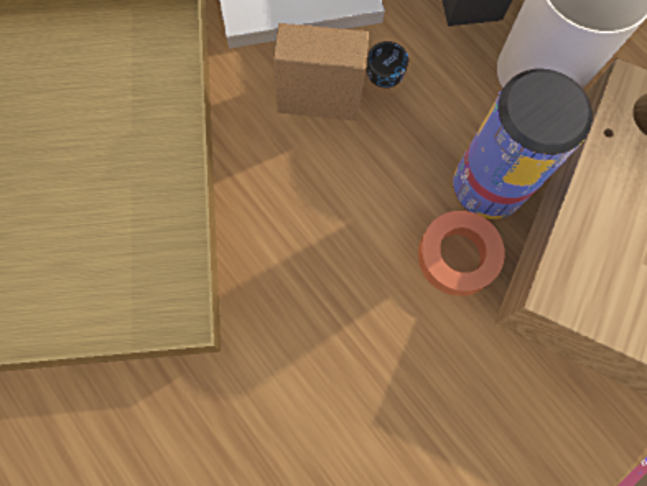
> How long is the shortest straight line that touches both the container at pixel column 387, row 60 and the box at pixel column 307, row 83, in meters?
0.009
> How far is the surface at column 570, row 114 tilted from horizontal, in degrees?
0
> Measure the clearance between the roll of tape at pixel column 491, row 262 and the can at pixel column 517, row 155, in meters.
0.004
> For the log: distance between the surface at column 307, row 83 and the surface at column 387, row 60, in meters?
0.092
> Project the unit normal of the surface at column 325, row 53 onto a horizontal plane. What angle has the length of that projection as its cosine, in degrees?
90
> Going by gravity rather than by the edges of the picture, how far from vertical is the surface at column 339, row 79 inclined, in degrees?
0
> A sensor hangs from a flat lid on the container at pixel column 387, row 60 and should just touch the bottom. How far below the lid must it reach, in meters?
0.014
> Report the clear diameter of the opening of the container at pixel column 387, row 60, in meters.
0.027
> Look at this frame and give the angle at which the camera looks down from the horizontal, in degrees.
75
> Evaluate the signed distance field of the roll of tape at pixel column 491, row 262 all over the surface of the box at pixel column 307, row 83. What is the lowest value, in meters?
0.098
